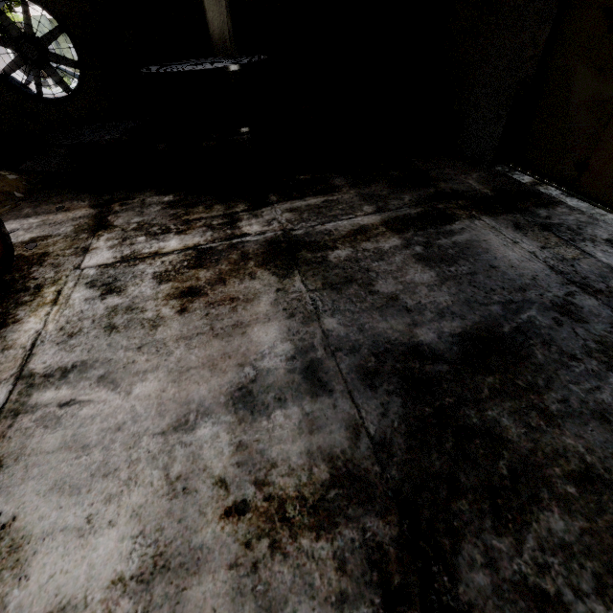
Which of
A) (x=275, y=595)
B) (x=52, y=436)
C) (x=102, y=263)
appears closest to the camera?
(x=275, y=595)

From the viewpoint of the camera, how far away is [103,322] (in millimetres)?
3287

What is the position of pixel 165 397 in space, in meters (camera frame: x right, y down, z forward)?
(-1.19, 0.76, 2.57)

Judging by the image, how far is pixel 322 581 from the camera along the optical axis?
167 cm

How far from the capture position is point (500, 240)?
391cm

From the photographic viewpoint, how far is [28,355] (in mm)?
3010

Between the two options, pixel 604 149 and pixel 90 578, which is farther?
pixel 604 149

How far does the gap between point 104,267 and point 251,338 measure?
252cm

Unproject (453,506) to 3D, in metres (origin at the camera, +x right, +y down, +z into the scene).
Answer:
(0.90, 1.23, 1.88)

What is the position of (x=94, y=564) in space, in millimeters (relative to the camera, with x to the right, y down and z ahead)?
(-1239, 1508, 1790)

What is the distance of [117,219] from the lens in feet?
16.6

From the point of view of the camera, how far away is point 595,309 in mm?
2963

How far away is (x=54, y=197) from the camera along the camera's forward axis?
5949mm

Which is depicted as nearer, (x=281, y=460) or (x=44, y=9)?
(x=281, y=460)

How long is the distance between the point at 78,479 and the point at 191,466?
79 centimetres

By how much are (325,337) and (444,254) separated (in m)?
1.98

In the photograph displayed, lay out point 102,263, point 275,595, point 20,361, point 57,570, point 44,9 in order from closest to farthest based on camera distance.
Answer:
point 275,595
point 57,570
point 20,361
point 102,263
point 44,9

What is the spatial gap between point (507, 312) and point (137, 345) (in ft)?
12.0

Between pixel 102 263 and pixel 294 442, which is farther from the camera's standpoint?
pixel 102 263

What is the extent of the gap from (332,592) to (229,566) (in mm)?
591

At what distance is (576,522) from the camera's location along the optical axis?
1786mm

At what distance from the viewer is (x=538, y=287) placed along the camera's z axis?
324cm

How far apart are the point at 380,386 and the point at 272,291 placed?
1.61 meters
